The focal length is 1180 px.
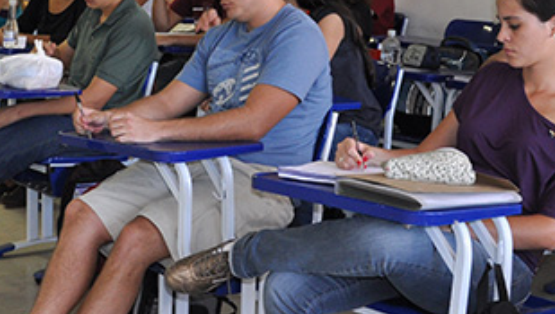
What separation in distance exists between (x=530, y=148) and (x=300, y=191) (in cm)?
54

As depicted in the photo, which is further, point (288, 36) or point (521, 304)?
point (288, 36)

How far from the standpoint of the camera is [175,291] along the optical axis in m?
2.95

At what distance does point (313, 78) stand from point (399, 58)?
295 cm

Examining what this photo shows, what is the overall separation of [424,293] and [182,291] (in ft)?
2.15

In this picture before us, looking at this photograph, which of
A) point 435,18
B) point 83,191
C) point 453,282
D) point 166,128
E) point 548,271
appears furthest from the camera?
point 435,18

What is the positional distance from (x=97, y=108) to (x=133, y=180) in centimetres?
63

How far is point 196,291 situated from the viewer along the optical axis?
2.91 meters

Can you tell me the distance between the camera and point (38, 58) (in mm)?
3967

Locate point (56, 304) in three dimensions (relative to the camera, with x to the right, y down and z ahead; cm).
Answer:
(-57, 38, 306)

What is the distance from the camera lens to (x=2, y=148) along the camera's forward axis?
12.8 feet

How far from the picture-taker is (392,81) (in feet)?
18.2

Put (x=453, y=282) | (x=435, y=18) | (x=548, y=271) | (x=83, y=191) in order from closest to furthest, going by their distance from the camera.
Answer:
(x=453, y=282) → (x=83, y=191) → (x=548, y=271) → (x=435, y=18)

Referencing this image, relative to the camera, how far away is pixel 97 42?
4.12 metres

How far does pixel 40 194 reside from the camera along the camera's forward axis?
15.2ft

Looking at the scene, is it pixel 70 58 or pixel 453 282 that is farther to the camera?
pixel 70 58

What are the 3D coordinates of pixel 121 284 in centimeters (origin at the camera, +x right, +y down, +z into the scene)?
(-40, 33, 305)

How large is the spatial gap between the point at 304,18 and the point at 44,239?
6.05ft

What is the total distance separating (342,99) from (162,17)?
108 inches

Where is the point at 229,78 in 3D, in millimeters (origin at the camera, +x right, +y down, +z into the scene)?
(-139, -227, 3404)

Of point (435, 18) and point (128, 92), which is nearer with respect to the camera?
point (128, 92)

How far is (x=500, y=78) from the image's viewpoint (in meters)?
2.89

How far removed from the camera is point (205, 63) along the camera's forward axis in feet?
11.5
